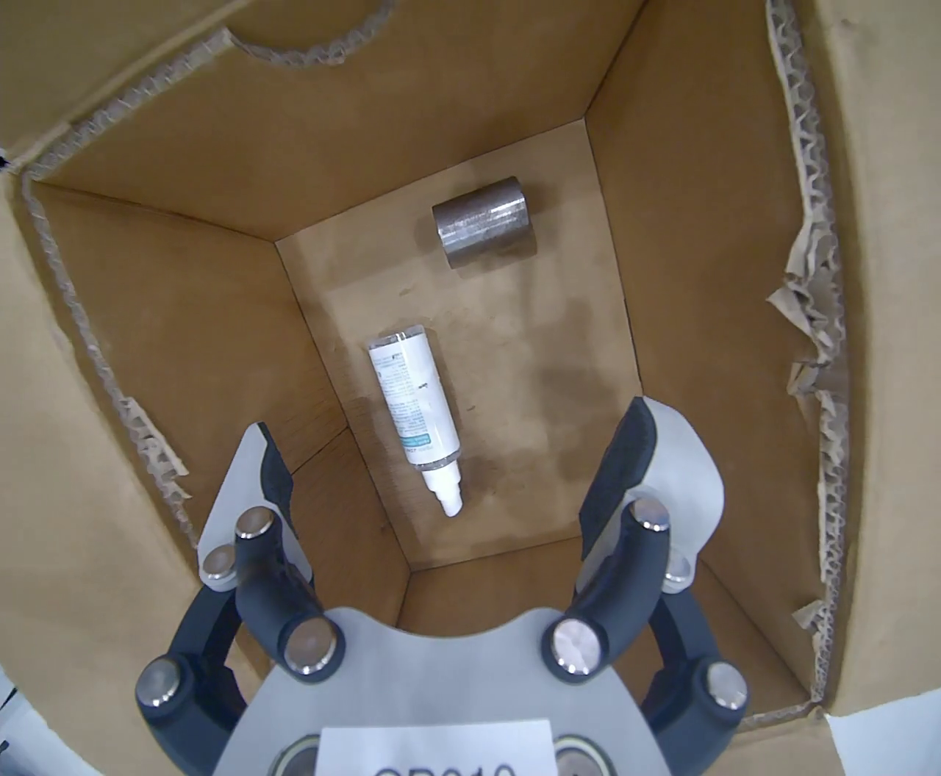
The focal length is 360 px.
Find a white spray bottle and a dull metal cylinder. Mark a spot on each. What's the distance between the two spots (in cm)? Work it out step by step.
White spray bottle: at (419, 403), depth ≈ 23.2 cm
Dull metal cylinder: at (486, 221), depth ≈ 19.9 cm
Gap in the image plane ≈ 11.3 cm
Depth gap = 23.2 - 19.9 = 3.3 cm
Distance = √(gap in the image plane² + depth gap²) = √(11.3² + 3.3²) = 11.8 cm
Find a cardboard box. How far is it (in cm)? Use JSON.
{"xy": [184, 310], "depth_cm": 15.9}
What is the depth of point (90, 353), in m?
0.119
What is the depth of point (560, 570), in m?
0.266
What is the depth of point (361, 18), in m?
0.093
